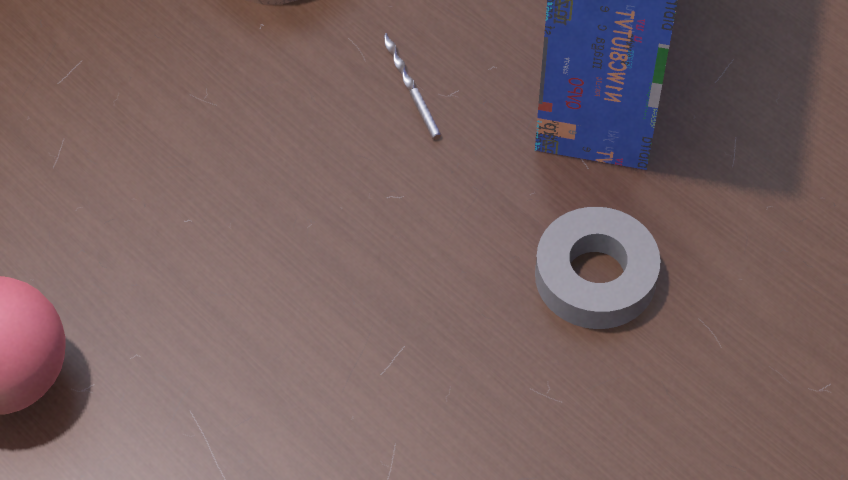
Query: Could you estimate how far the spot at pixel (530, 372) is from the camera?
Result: 36.0 inches
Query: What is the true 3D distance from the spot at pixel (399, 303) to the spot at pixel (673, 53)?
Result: 9.5 inches
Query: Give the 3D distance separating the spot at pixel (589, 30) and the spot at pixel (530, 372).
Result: 7.3 inches
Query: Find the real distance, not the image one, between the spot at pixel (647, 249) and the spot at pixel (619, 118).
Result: 3.0 inches
